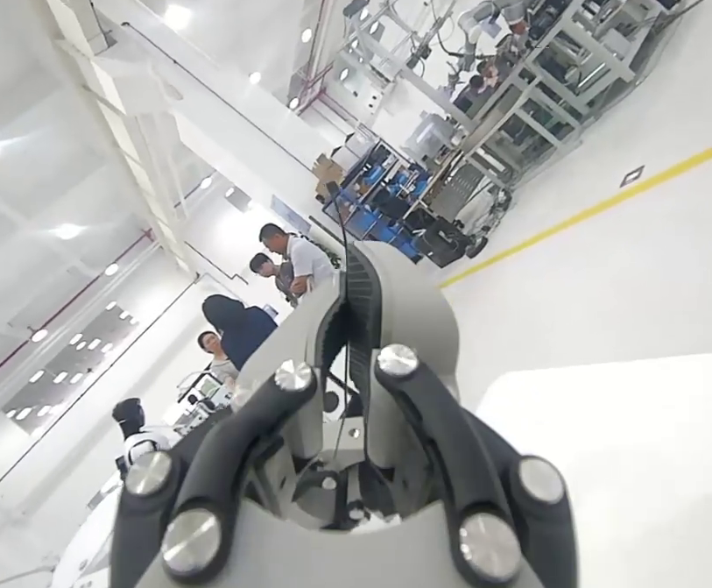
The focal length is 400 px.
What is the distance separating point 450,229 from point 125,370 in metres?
4.894

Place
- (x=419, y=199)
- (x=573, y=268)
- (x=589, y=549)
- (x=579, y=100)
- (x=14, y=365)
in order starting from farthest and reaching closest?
1. (x=14, y=365)
2. (x=419, y=199)
3. (x=579, y=100)
4. (x=573, y=268)
5. (x=589, y=549)

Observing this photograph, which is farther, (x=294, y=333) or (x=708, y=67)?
(x=708, y=67)

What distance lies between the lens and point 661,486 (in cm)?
36.5

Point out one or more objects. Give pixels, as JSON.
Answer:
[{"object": "zip tie", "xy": [338, 216]}]

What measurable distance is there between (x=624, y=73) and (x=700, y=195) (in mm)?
1937

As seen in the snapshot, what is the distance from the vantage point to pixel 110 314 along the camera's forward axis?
567.3 cm

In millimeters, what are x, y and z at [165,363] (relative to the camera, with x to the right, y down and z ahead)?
(-2802, 993, 5724)

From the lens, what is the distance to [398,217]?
169.38 inches

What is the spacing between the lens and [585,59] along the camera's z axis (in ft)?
10.366

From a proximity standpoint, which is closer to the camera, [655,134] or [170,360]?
[655,134]

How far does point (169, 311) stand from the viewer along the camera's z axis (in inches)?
229.72

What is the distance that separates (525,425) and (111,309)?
641.9 centimetres

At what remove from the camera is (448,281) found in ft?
12.448

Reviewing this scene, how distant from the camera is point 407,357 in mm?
89

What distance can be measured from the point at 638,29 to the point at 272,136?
3.275m

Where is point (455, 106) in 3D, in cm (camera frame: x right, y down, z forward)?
(103.8, -196.6, 395.0)

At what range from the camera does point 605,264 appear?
1865 millimetres
